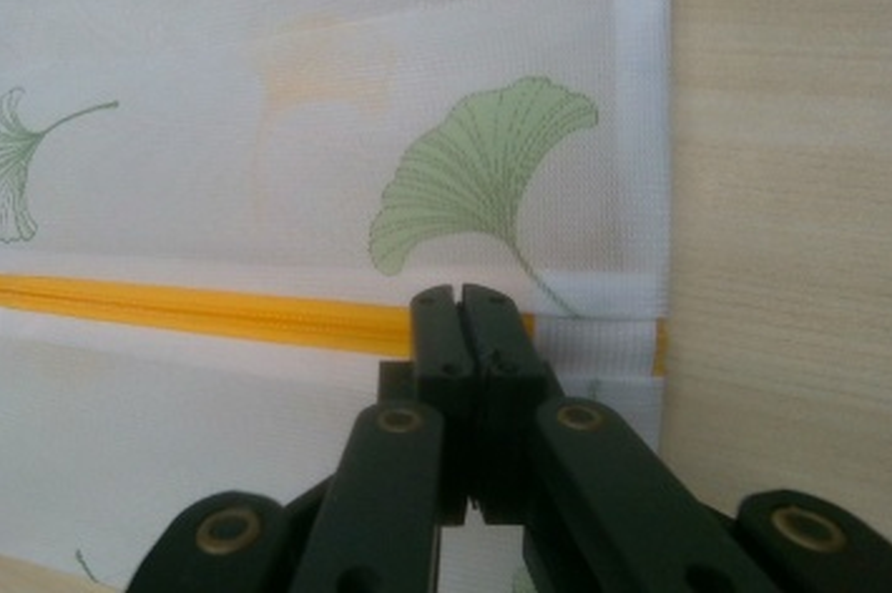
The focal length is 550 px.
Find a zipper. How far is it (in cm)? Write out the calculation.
Pixel: (126, 305)
Edge pixels: (140, 326), (144, 286)
Apparent size = √((144 - 140)² + (326 - 286)²) = 40 px
True size ≈ 1.2 cm
Distance from the camera = focal length · true size / apparent size = 550 · 1.2 / 40 = 16.5 cm
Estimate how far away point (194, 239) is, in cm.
16.5
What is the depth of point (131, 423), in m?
0.166
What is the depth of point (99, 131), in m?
0.184
